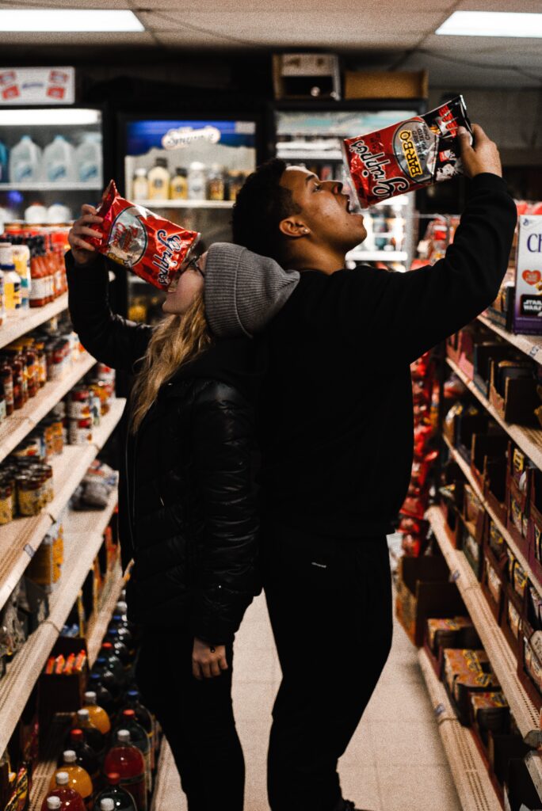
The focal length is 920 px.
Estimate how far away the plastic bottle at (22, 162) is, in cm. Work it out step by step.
Opposite edges: (26, 135), (24, 184)
Physical span ≈ 32.5 cm
Apparent span = √((26 - 24)² + (184 - 135)²) = 49 px
Distance from the camera = focal length · physical span / apparent span = 920 · 32.5 / 49 = 610.2 cm
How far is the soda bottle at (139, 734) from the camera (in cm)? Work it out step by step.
Opposite edges: (125, 698), (155, 765)
Physical span ≈ 24.6 cm
Apparent span = √((155 - 125)² + (765 - 698)²) = 73 px
Distance from the camera = focal length · physical span / apparent span = 920 · 24.6 / 73 = 310.0 cm
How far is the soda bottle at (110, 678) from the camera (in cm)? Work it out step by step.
Opposite edges: (113, 654), (114, 702)
Physical span ≈ 17.1 cm
Apparent span = √((114 - 113)² + (702 - 654)²) = 48 px
Distance from the camera = focal length · physical span / apparent span = 920 · 17.1 / 48 = 327.8 cm
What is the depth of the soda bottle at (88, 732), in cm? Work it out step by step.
Opposite edges: (76, 711), (103, 750)
Physical span ≈ 14.7 cm
Apparent span = √((103 - 76)² + (750 - 711)²) = 47 px
Distance from the camera = focal length · physical span / apparent span = 920 · 14.7 / 47 = 287.7 cm
